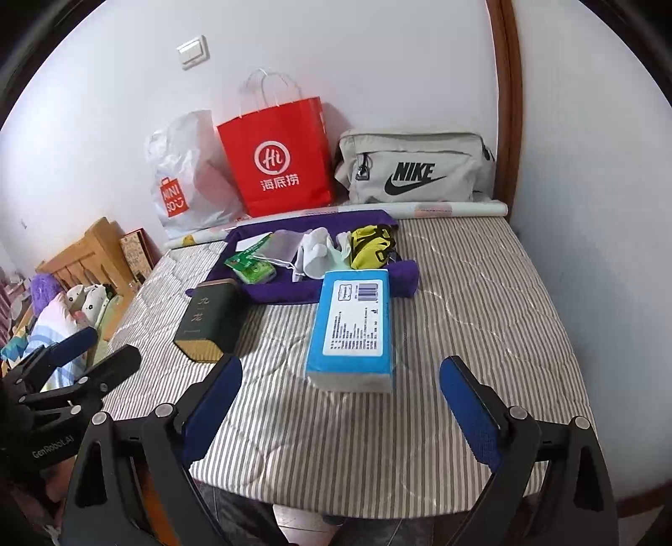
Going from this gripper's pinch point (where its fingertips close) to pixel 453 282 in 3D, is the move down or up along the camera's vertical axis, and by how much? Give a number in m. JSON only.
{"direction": "up", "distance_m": 0.042}

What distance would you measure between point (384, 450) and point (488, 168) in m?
0.666

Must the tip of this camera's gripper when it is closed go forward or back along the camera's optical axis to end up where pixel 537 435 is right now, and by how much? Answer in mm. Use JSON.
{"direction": "back", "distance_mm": 76}

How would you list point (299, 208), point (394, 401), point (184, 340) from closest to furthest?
1. point (394, 401)
2. point (184, 340)
3. point (299, 208)

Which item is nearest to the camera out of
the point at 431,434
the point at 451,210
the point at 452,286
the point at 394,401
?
the point at 431,434

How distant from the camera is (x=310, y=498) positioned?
208 mm

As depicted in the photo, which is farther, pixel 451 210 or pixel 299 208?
pixel 299 208

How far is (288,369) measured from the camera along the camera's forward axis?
330 mm

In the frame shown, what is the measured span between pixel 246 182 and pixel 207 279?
0.281 meters

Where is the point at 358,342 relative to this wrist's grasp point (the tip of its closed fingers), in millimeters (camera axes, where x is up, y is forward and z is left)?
(-25, 147, -17)

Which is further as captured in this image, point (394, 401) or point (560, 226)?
point (560, 226)

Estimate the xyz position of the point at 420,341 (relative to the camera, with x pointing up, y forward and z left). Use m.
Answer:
(-0.075, 0.331, -0.106)

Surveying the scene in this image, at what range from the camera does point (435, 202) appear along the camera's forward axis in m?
0.518

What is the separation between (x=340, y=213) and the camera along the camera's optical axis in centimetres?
52.8

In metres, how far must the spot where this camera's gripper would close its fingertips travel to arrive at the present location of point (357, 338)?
0.153

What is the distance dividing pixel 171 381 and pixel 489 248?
2.030 feet

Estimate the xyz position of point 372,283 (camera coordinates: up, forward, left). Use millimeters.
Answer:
(3, 336, -40)

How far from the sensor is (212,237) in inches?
23.45

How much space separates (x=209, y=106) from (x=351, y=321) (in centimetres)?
68.7

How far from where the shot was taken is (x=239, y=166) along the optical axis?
21.51 inches

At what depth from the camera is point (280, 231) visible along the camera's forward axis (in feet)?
1.670

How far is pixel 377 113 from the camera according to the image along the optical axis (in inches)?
21.49

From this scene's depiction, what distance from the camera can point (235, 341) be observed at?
0.368m

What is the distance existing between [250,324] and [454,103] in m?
0.701

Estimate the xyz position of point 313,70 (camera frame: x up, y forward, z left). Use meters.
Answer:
(0.526, 0.468, 0.067)

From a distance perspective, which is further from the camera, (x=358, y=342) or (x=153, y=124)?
(x=153, y=124)

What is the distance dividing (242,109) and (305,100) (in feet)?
0.729
